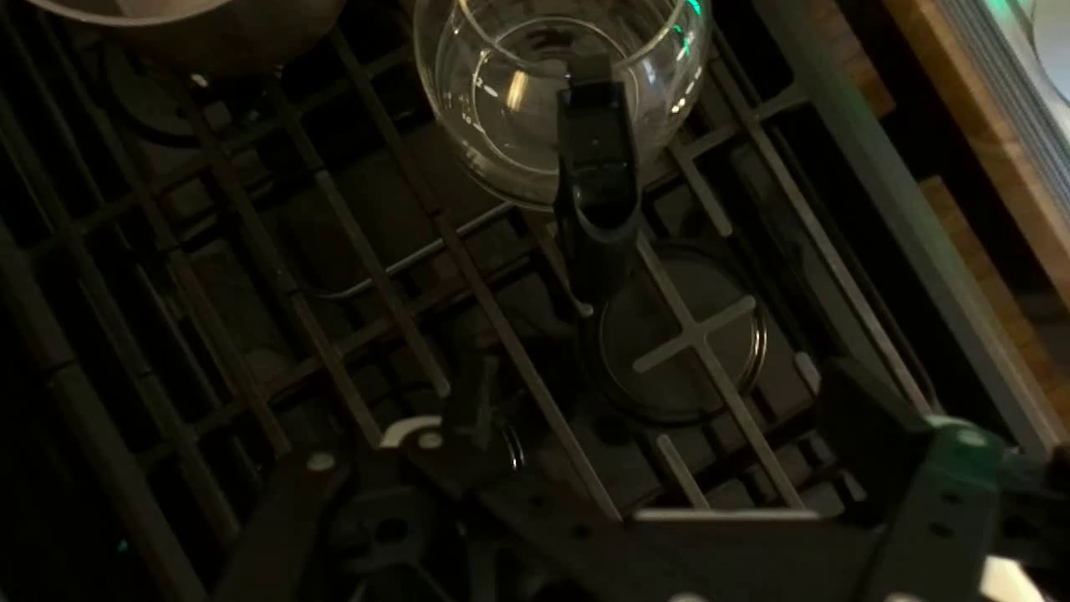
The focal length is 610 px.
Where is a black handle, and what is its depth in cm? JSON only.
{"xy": [596, 207], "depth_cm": 27.2}
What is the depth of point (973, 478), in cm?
9.7
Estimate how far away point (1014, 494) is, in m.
0.111
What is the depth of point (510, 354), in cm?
38.5
